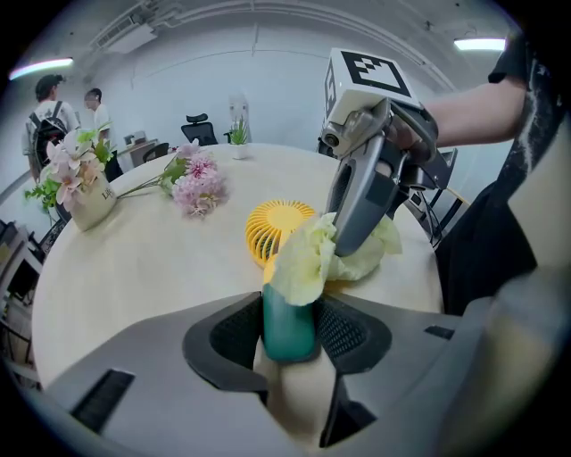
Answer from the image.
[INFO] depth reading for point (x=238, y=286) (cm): 11.8
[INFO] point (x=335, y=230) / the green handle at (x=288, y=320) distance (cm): 7.6
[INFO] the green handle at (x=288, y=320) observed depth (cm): 7.8
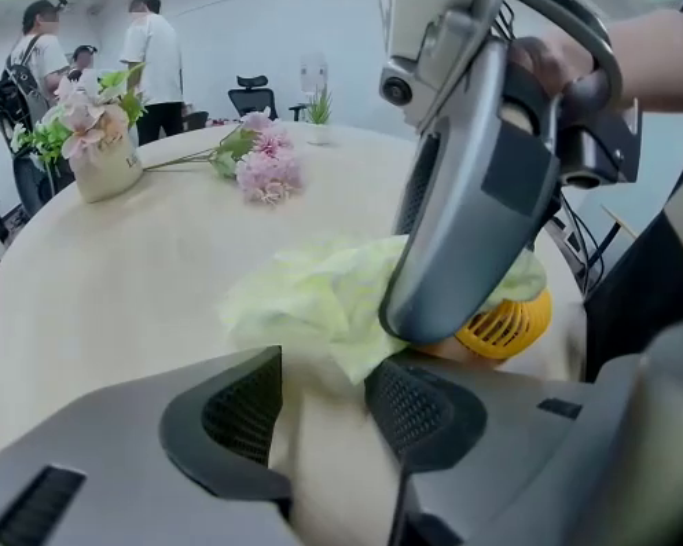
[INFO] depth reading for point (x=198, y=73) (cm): 170.6
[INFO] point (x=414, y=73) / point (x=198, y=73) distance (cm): 366.2
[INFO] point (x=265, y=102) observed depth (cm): 176.0
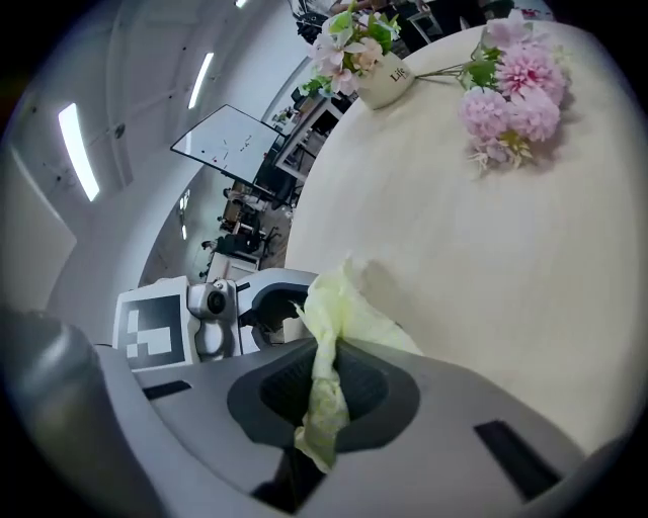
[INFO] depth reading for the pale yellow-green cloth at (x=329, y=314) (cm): 10.2
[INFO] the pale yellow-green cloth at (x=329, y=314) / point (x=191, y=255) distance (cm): 496.6
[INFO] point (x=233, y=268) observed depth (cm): 270.2
